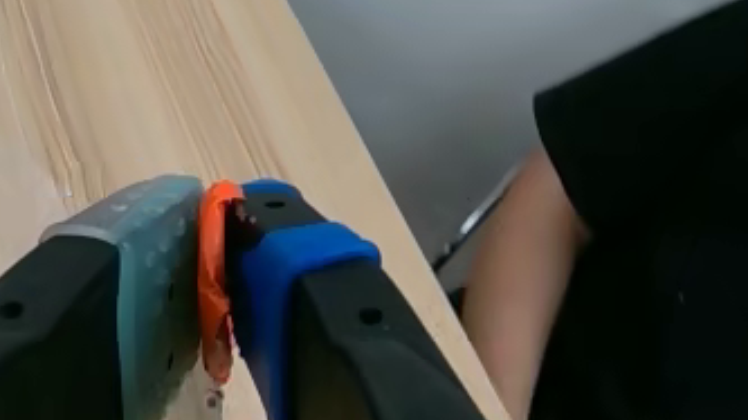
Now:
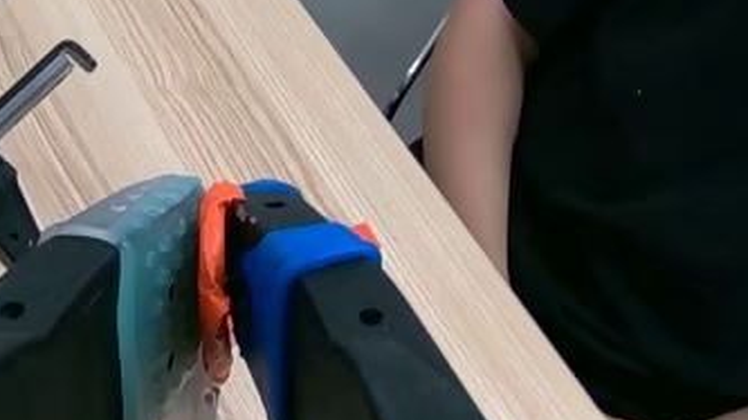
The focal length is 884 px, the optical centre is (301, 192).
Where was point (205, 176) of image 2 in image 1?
hidden
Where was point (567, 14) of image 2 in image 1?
[623, 208]
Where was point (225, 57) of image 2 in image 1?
hidden
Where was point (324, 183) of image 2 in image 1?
hidden
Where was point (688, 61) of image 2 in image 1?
[740, 281]
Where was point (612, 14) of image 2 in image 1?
[669, 218]
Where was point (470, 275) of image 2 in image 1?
out of view
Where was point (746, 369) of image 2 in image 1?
out of view
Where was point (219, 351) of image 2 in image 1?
on the gripper
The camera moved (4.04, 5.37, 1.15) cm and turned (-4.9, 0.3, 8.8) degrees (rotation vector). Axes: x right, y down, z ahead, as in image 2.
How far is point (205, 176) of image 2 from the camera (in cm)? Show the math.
Same point in image 1: hidden, so can't triangulate
Estimated depth ≈ 52.6 cm
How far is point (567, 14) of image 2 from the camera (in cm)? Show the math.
Same point in image 1: (623, 208)
Lens distortion: small
Without the rotation = (623, 208) rotated by (4.9, -0.3, -8.8) degrees = (612, 83)
Disparity in y = 83 − 14 = 69 px
Pixels from centre = 83 − 192 = -109 px
Depth = (focal length × move down − pixels from centre × move ahead) / disparity = (884 × 5.37 − (-109) × 1.15) / 69 = (4747.08 − (-125.35)) / 69 = 4872.43 / 69 = 70.6 cm
